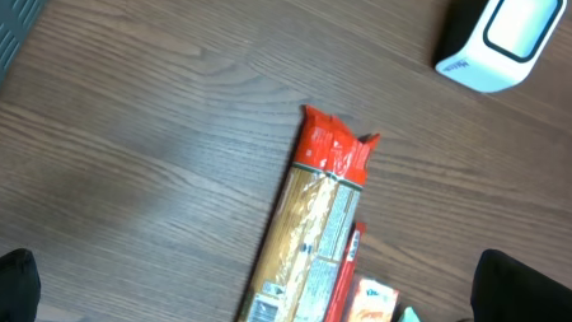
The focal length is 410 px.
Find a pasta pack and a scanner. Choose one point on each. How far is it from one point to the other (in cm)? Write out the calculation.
Pasta pack: pixel (318, 247), depth ≈ 41.6 cm
Scanner: pixel (502, 28), depth ≈ 44.8 cm
Offset in the image plane ≈ 30.9 cm
Depth offset = 44.8 - 41.6 = 3.2 cm
Straight-line distance = sqrt(offset in the image plane^2 + depth offset^2) = sqrt(30.9^2 + 3.2^2) = 31.1 cm
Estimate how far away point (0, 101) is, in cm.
37.8
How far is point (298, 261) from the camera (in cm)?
41.2
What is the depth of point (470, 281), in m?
0.089
